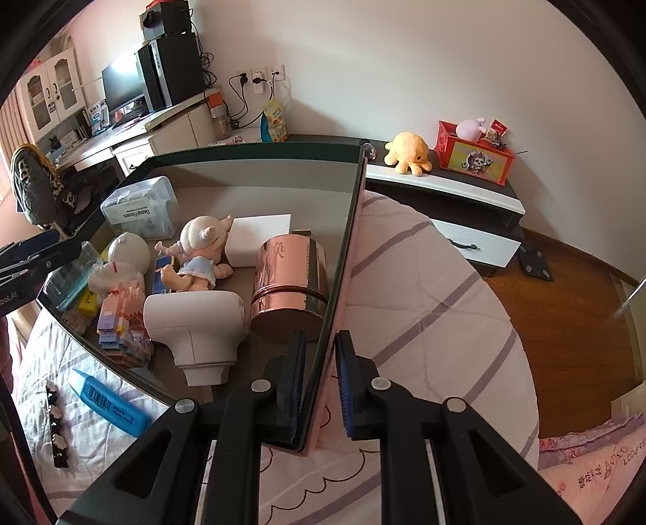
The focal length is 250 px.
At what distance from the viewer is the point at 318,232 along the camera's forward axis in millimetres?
214

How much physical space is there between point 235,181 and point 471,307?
0.267 metres

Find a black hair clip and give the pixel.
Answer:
(57, 420)

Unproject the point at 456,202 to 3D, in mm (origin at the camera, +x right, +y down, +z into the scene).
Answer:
(563, -303, 871)

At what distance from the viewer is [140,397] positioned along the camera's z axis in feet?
0.432

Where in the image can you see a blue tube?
[109,404]

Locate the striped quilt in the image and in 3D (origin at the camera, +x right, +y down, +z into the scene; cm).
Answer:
[424, 291], at (7.8, 1.1, 17.1)

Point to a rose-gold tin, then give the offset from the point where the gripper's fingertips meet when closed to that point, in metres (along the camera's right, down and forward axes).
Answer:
(289, 283), offset (-0.016, -0.033, -0.001)

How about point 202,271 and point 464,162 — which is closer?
point 202,271

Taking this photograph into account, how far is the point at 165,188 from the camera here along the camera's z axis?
195 mm

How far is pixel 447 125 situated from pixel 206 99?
1.148 meters

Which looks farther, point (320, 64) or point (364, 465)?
point (320, 64)

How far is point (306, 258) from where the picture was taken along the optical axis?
141 mm

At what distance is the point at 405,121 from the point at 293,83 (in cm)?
55.5

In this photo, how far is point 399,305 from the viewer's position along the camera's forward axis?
6.56 inches

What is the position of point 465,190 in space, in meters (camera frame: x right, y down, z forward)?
(0.562, -0.331, 0.788)

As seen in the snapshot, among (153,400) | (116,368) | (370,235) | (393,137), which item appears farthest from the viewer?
(393,137)

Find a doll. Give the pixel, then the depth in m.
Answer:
[198, 250], 0.168 m

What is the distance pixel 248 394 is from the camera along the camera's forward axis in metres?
0.071

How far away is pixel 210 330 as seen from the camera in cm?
11.8

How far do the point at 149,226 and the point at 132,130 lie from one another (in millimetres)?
922

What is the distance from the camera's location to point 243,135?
3.380 ft
